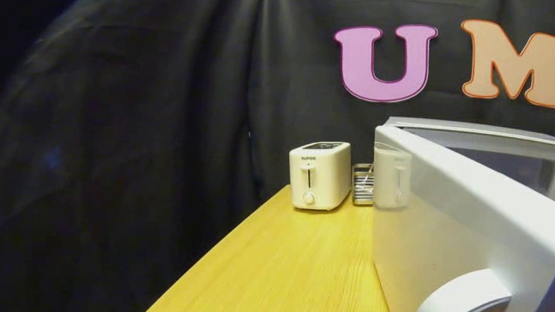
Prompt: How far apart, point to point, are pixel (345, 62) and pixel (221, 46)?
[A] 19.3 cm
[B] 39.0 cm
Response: [B]

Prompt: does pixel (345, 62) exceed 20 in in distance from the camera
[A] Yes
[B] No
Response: [A]

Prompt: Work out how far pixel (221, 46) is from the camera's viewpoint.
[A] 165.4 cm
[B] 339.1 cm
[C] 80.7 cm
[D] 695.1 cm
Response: [C]

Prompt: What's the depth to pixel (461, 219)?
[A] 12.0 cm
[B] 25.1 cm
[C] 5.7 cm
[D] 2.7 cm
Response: [A]

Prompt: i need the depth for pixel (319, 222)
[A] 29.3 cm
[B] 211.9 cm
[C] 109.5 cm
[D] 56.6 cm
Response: [D]

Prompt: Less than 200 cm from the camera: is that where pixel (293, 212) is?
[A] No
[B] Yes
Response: [B]

